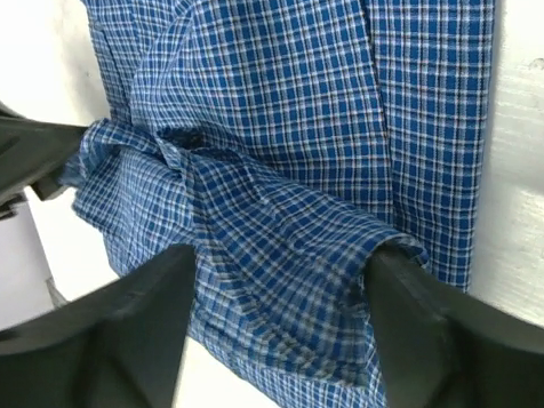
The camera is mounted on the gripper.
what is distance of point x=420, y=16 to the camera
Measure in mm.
151
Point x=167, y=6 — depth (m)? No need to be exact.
0.24
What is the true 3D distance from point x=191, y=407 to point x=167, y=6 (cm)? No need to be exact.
42
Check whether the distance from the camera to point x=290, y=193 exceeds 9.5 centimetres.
Yes.
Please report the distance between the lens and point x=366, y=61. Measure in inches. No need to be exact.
7
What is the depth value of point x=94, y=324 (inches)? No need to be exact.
3
